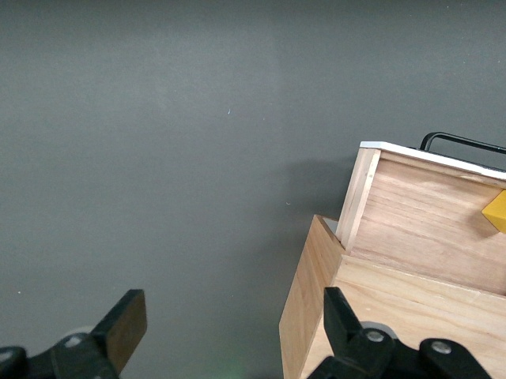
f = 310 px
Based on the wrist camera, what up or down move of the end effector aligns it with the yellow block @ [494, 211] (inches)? Up: 0.5 inches
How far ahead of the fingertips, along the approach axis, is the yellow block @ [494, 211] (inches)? 10.9 inches
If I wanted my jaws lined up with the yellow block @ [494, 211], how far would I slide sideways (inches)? Right: 13.9 inches
